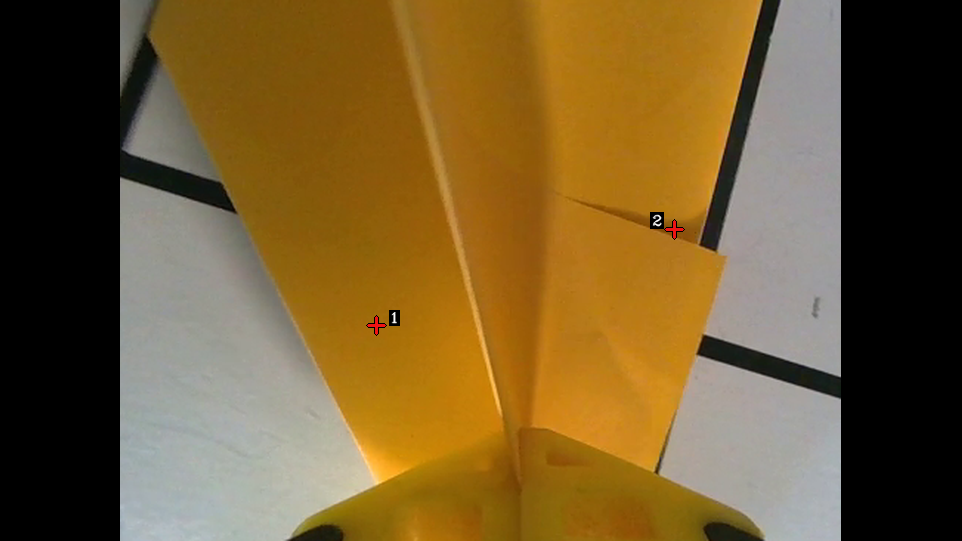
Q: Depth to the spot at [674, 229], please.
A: Approximately 10.3 centimetres
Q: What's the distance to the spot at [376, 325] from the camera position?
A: Approximately 9.5 centimetres
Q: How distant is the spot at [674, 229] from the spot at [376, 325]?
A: Approximately 5.5 centimetres
